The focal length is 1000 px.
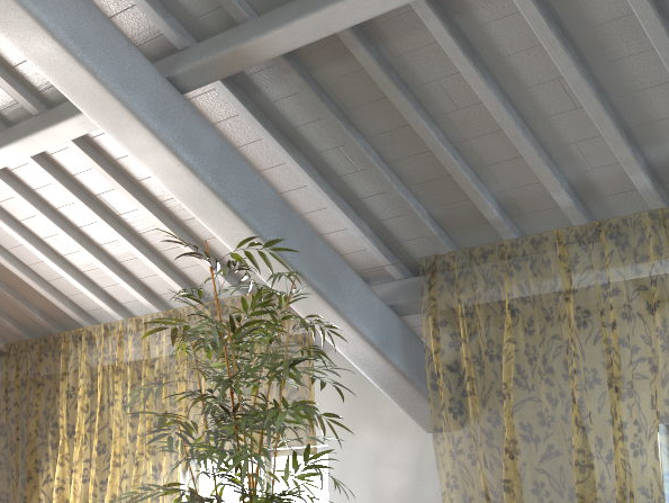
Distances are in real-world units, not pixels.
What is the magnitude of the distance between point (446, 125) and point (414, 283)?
1291 mm

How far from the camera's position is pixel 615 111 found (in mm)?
4658

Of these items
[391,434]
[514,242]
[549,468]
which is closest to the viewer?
[391,434]

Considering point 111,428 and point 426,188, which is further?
point 111,428

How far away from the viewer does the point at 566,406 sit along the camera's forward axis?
1147 cm

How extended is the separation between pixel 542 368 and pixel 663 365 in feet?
4.69

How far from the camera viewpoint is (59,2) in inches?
177

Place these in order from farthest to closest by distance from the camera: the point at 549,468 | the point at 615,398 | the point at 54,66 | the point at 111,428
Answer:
the point at 111,428
the point at 615,398
the point at 549,468
the point at 54,66

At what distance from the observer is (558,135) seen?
4.88 m

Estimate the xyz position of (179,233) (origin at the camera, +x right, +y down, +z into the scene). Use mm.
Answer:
(-1009, -117, 6487)

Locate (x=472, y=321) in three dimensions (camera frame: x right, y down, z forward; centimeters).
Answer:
(175, 88, 1259)

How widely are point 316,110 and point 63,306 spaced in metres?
3.51

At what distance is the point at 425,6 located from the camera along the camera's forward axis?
4391 mm

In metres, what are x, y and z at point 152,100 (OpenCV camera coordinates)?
(-0.88, -0.73, 4.82)

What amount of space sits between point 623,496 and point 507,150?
10.7m

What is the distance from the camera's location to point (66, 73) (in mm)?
4644

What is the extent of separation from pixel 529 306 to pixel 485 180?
22.9 ft

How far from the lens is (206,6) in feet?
15.9

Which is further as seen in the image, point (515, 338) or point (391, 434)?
point (515, 338)

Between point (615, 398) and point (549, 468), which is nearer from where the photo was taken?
point (549, 468)

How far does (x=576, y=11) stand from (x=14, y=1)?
2.43 m

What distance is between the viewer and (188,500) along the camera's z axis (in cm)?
508

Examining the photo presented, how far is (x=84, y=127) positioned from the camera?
548 cm
